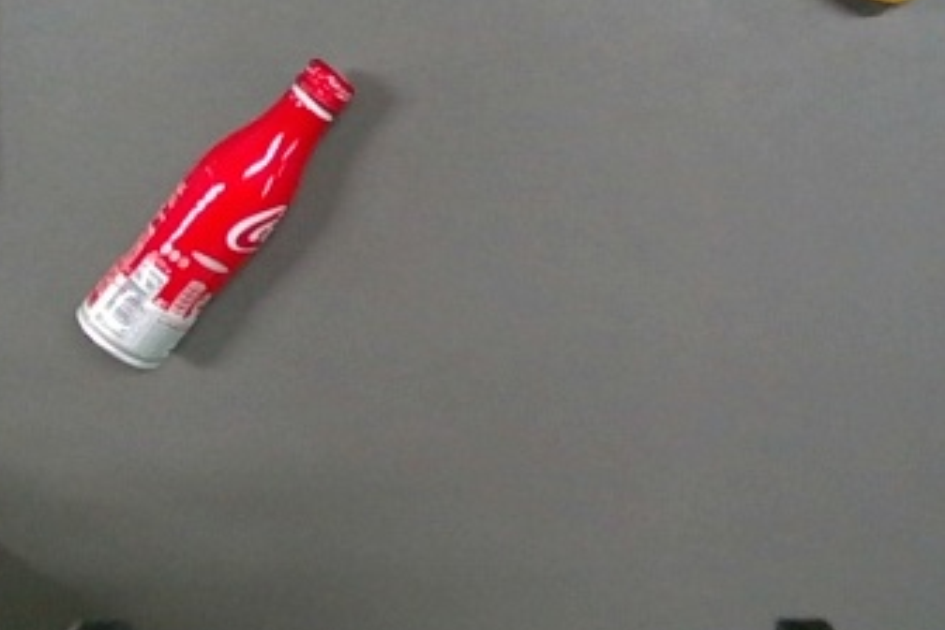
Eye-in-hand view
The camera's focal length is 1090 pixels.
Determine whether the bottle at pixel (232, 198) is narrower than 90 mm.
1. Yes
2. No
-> 1.
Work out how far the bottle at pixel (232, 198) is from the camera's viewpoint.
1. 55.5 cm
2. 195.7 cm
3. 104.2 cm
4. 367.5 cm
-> 1.
